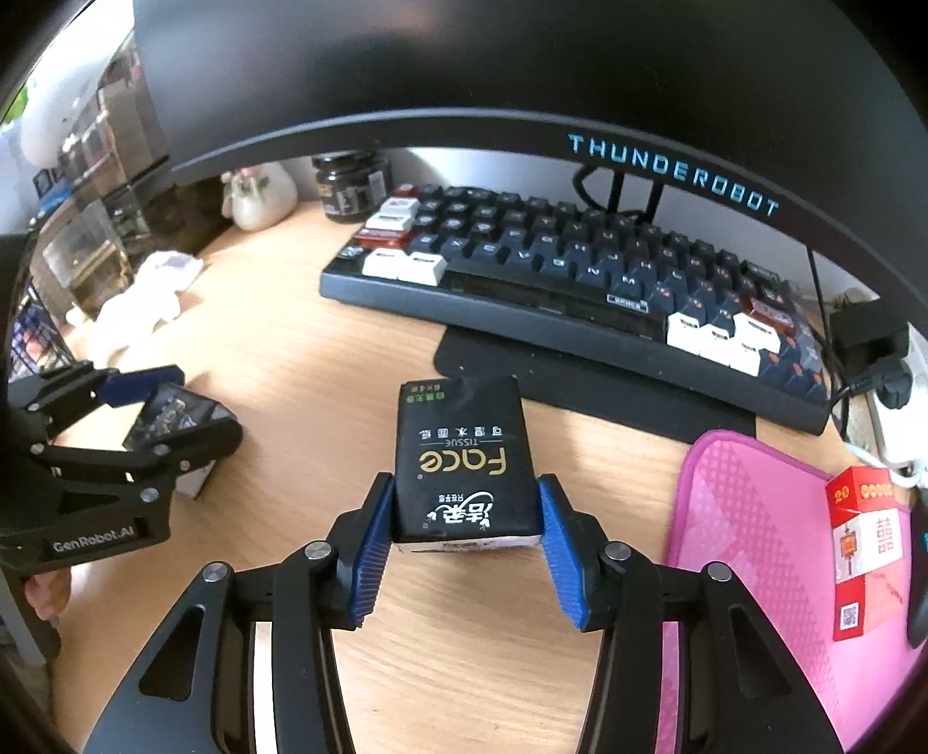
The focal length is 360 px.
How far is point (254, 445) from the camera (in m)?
0.151
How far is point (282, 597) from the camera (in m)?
0.059
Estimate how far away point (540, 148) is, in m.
0.094
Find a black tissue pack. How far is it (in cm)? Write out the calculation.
Location: (465, 477)
Edges: (395, 467), (530, 460)
Size in the image = sqrt((530 - 395)^2 + (467 - 460)^2) = 135 px
Physical size: about 4.5 cm
Depth = focal length * physical size / size in the image = 360 * 4.5 / 135 = 12.0 cm
